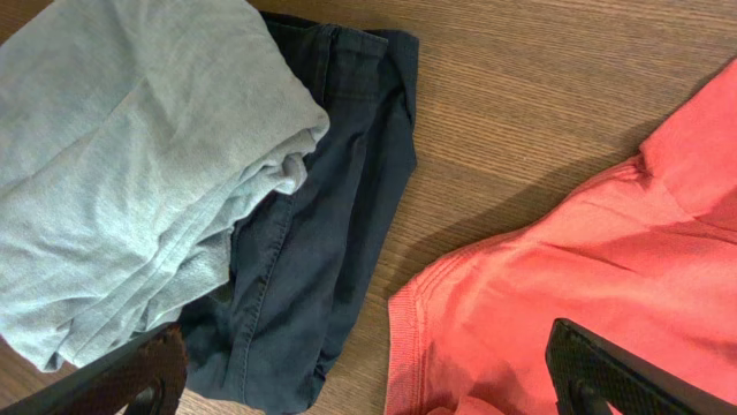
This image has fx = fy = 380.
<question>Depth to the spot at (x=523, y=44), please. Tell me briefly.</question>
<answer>About 24 cm.</answer>
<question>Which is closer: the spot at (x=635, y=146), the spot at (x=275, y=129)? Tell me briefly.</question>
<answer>Looks like the spot at (x=275, y=129).</answer>
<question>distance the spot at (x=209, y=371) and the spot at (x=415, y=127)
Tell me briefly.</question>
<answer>About 20 cm apart.</answer>
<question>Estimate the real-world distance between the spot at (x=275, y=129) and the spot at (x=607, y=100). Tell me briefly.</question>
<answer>Best guess: 20 cm.</answer>
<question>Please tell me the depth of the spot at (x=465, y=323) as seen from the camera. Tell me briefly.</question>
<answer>Somewhere near 22 cm.</answer>
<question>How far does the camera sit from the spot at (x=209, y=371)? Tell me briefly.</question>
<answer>Roughly 21 cm from the viewpoint.</answer>
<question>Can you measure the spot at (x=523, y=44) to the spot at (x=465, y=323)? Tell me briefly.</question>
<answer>About 18 cm, straight-line.</answer>
